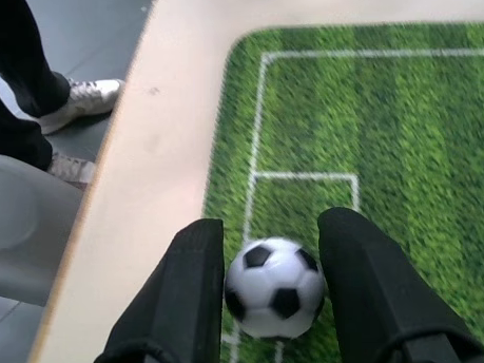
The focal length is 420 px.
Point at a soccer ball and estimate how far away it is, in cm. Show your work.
Pixel: (274, 287)
Edges: (275, 236), (275, 338)
Span in the image = 338 − 236 = 102 px
Real span ≈ 2.1 cm
Distance = focal length × real span / span in the image = 420 × 2.1 / 102 = 8.6 cm
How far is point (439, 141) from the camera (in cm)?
12.3
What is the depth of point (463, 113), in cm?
12.6
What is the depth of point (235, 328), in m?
0.104
